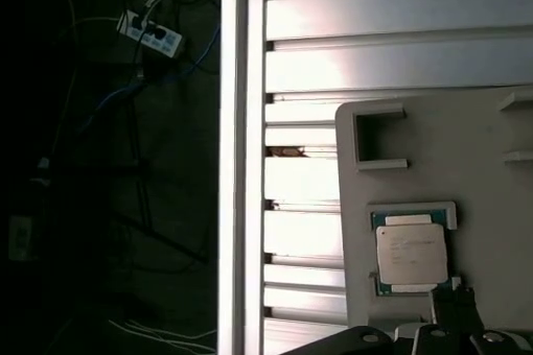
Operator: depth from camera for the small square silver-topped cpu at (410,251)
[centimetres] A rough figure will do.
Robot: 26 centimetres
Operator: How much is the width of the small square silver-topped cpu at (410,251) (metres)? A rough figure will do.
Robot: 0.04 metres
